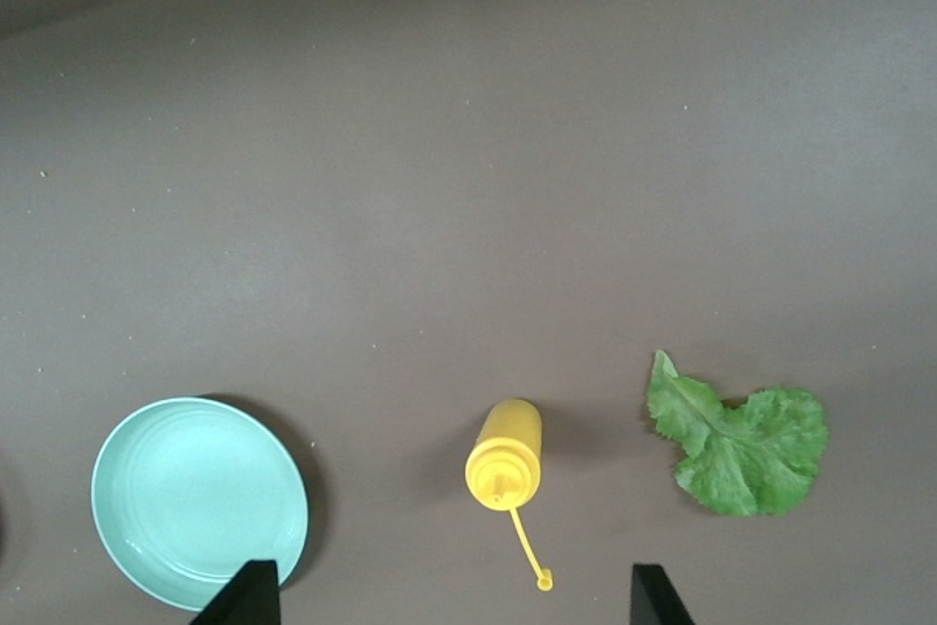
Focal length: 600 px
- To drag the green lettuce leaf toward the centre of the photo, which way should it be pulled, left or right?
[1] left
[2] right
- 1
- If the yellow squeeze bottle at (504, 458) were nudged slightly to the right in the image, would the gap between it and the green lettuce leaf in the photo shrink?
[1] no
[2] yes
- 2
